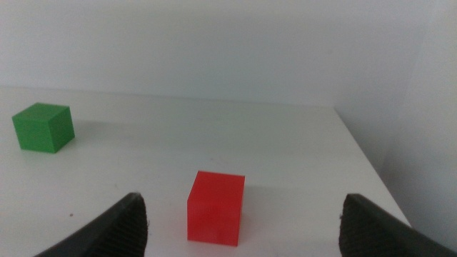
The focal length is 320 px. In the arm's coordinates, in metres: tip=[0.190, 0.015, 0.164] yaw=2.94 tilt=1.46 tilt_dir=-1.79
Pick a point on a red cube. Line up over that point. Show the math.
Red cube: pixel (216, 207)
Spot straight below the gripper: below the picture
Gap right in the picture ~ -0.008 m
Gap up in the picture ~ 0.142 m
Picture right, in the arm's axes = (cos(yaw), sin(yaw)) = (cos(2.94), sin(2.94)) = (-0.980, 0.200)
Picture up, in the arm's axes = (-sin(yaw), cos(yaw)) = (-0.200, -0.980)
Move = gap right * picture right + gap up * picture up = -0.008 * (-0.980, 0.200) + 0.142 * (-0.200, -0.980) = (-0.021, -0.141) m
Target = tip + move = (0.190, 0.015) + (-0.021, -0.141) = (0.169, -0.126) m
Length of the move = sqrt((-0.021)**2 + (-0.141)**2) = 0.143 m
Lined up before moving (within 0.02 m)? 0.143 >= 0.02, so no
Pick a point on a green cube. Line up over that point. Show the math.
Green cube: pixel (43, 128)
Spot straight below the gripper: below the picture
Gap right in the picture ~ -0.240 m
Gap up in the picture ~ 0.292 m
Picture right, in the arm's axes = (cos(yaw), sin(yaw)) = (cos(2.94), sin(2.94)) = (-0.980, 0.200)
Picture up, in the arm's axes = (-sin(yaw), cos(yaw)) = (-0.200, -0.980)
Move = gap right * picture right + gap up * picture up = -0.240 * (-0.980, 0.200) + 0.292 * (-0.200, -0.980) = (0.177, -0.334) m
Target = tip + move = (0.190, 0.015) + (0.177, -0.334) = (0.367, -0.319) m
Length of the move = sqrt(0.177**2 + (-0.334)**2) = 0.378 m
Lined up before moving (within 0.02 m)? 0.378 >= 0.02, so no
